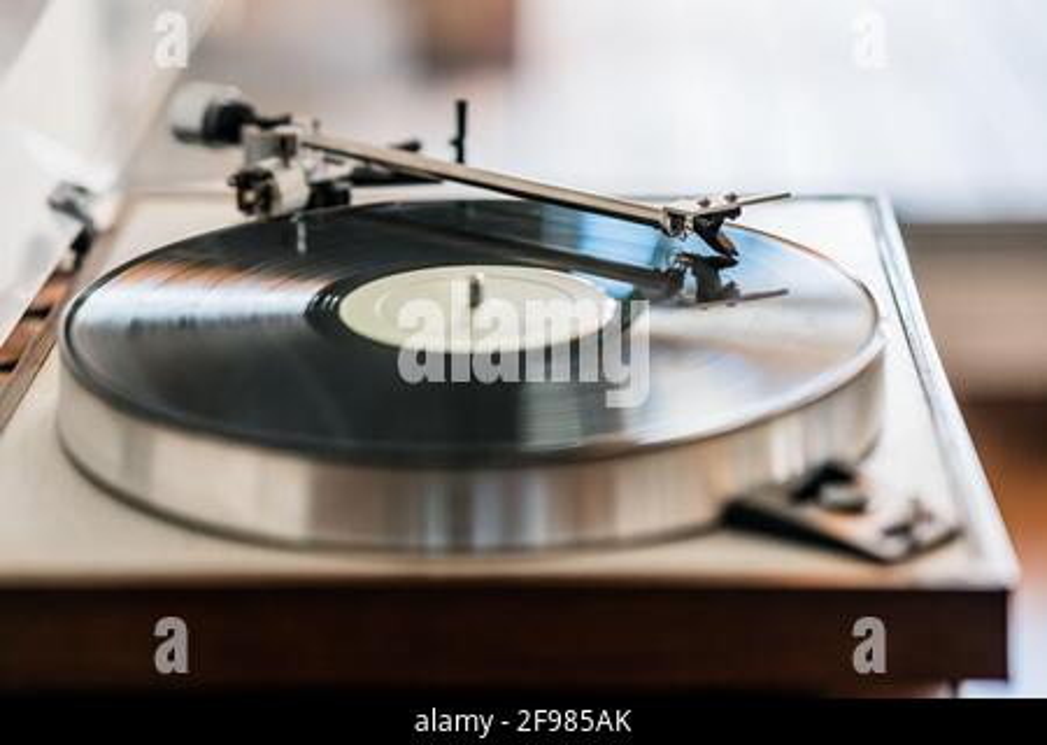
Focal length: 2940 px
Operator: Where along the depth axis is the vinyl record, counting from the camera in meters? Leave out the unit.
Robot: 0.963
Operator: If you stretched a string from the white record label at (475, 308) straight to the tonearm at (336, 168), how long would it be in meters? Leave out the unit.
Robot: 0.236
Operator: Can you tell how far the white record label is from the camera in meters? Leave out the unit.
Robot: 1.084
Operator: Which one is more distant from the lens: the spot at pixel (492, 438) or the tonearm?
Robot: tonearm
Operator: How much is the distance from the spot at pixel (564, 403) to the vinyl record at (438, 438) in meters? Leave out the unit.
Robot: 0.051
